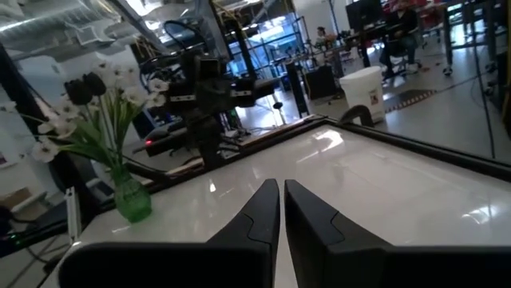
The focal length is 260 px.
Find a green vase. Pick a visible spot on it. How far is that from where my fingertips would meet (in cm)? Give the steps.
Where the fingertips would meet: at (282, 189), depth ≈ 10.9 cm
Green vase: at (132, 197), depth ≈ 58.7 cm
Ahead = object depth - fingertip depth = 58.7 - 10.9 = 47.8 cm
Right of the fingertips ≈ -29.7 cm
Down from the fingertips ≈ 9.9 cm
Total distance = √(ahead² + right² + down²) = √(47.8² + (-29.7)² + 9.9²) = 57.1 cm
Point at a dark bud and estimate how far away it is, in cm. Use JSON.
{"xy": [93, 81], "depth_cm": 49.3}
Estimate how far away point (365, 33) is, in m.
4.715
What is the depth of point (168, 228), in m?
0.520
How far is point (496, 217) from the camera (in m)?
0.289
